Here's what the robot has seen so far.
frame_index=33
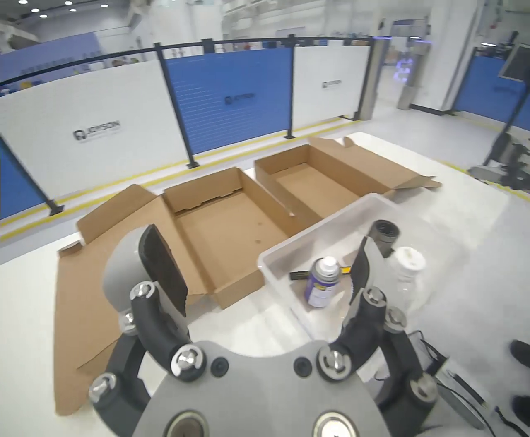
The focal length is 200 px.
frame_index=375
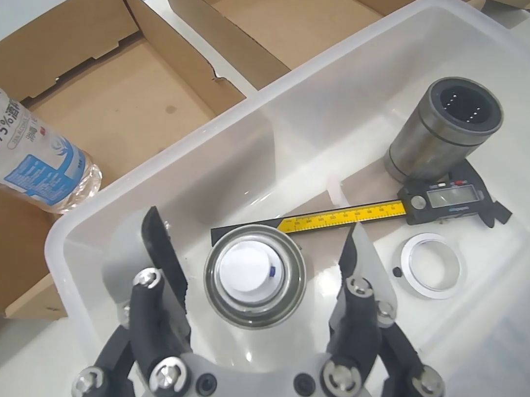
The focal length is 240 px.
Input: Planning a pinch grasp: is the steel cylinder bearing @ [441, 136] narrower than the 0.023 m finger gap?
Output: No
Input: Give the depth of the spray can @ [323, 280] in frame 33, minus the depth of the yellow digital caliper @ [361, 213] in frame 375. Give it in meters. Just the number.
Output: 0.086
